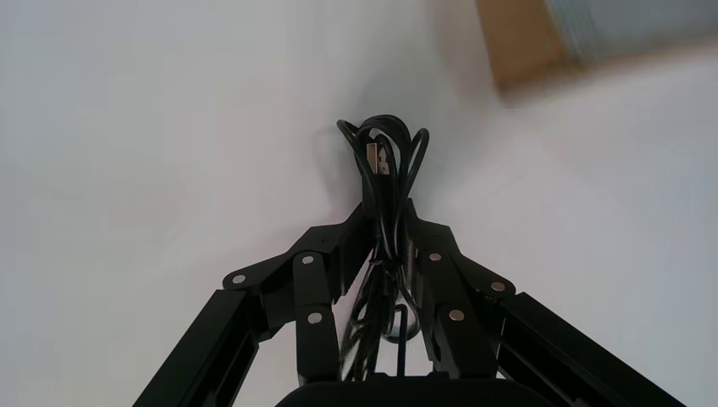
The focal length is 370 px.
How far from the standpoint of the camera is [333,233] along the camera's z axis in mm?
124

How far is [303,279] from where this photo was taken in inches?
3.93

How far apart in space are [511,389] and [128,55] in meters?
0.183

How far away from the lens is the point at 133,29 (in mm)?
155

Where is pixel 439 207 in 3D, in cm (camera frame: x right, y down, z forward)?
(4.0, 0.0, 19.1)

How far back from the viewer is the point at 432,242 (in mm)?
119

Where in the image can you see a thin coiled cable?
(381, 157)

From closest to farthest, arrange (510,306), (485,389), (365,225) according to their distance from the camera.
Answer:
(485,389), (510,306), (365,225)

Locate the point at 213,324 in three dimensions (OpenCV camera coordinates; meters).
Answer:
(-0.034, 0.027, 0.085)

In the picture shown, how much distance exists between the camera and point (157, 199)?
0.547 ft

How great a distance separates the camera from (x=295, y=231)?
18.2 centimetres

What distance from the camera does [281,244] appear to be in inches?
7.15

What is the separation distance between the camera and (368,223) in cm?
14.2

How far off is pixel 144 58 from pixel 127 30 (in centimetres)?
1.3

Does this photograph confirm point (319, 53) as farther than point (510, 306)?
Yes

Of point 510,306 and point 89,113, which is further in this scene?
point 89,113

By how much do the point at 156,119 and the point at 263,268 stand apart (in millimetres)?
100

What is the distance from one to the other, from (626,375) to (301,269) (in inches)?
3.07
